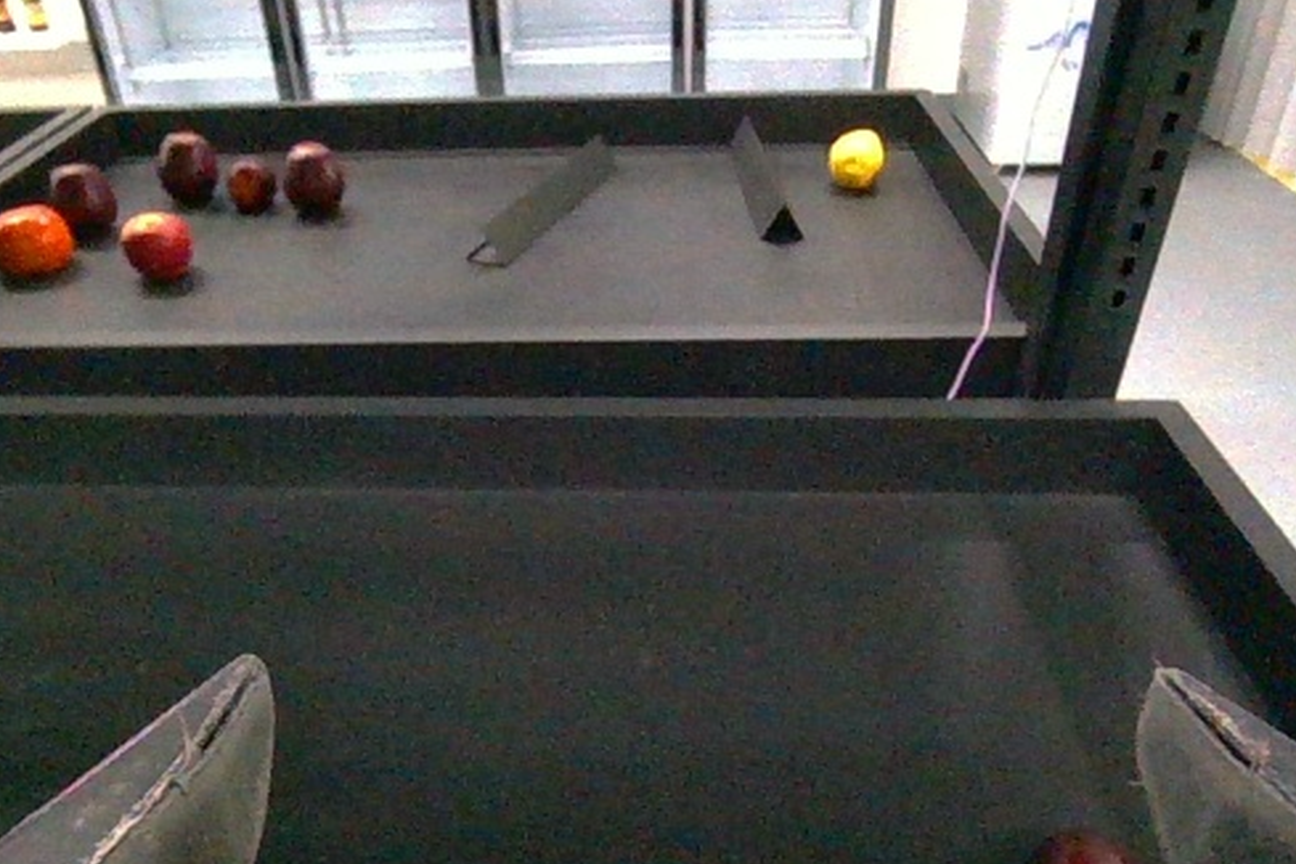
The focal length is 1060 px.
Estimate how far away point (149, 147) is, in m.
1.527
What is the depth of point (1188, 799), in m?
0.093
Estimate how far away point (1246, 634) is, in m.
0.652
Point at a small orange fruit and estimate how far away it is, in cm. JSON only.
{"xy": [30, 242], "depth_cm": 117.1}
